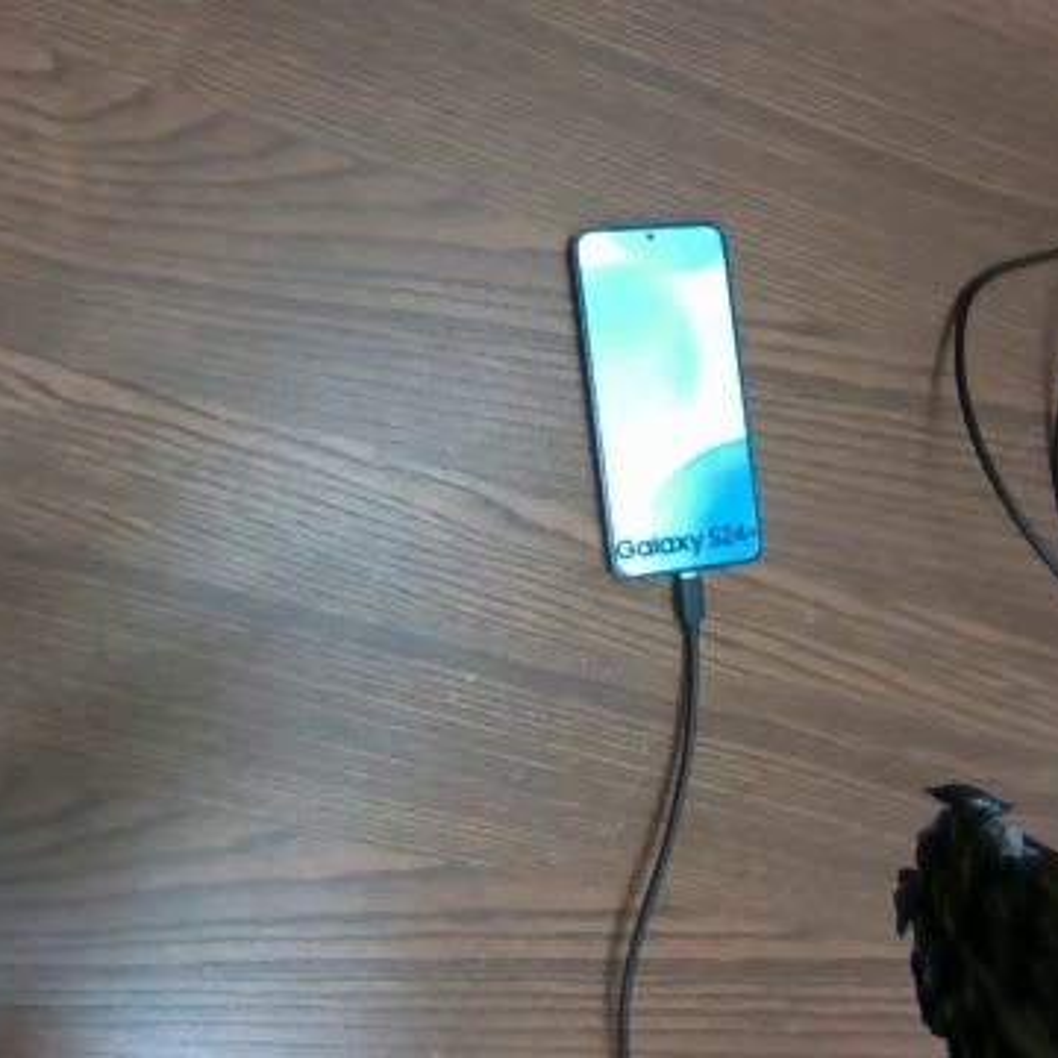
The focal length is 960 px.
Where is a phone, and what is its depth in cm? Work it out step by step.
Position in the image: (668, 401)
Edge pixels: (645, 226), (688, 570)
Span in the image = √((688 - 645)² + (570 - 226)²) = 347 px
True span ≈ 15.6 cm
Depth = focal length × true span / span in the image = 960 × 15.6 / 347 = 43.2 cm
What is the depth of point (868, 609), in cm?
46.0
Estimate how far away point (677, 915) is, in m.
0.43
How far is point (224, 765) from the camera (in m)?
0.39
